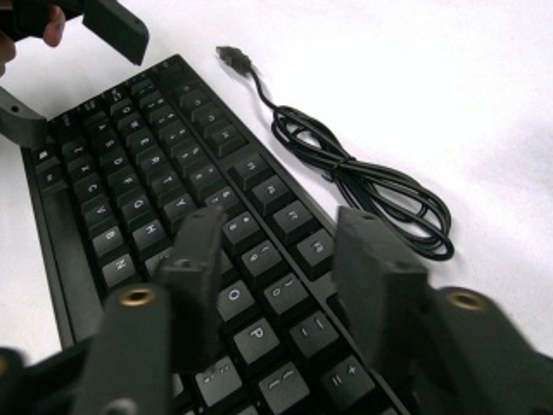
Input: Looking at this photo, what's the depth of the keys at column 135, row 173 in cm? Round it.
Output: Close to 20 centimetres.
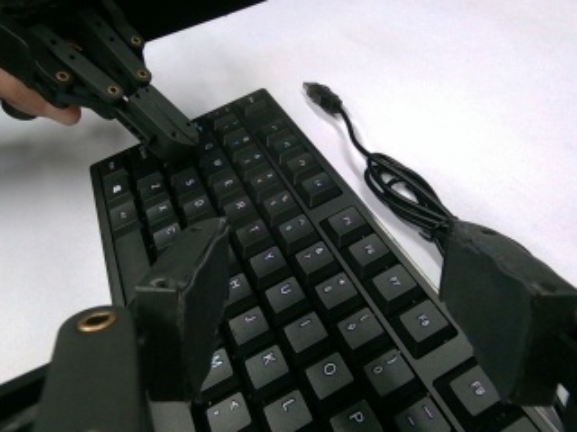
Input: Looking at this photo, what's the depth of the keyboard at column 276, row 224 in cm? Round it.
Output: Close to 19 centimetres.
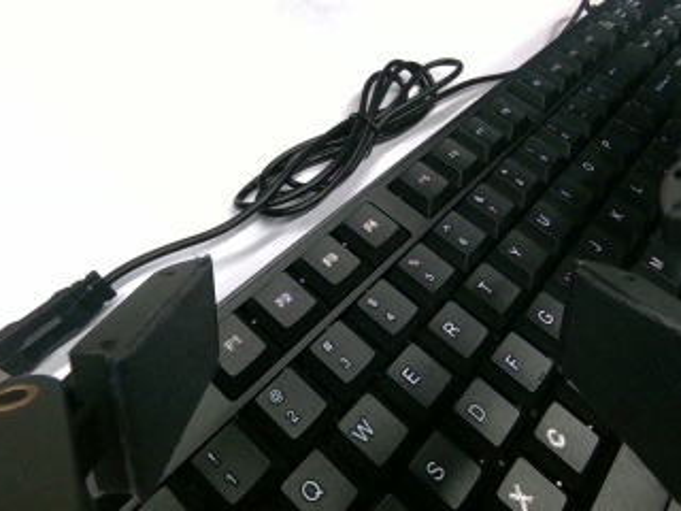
Input: Looking at this photo, what's the depth of the keyboard at column 492, row 265 in cm? Round it.
Output: Close to 15 centimetres.
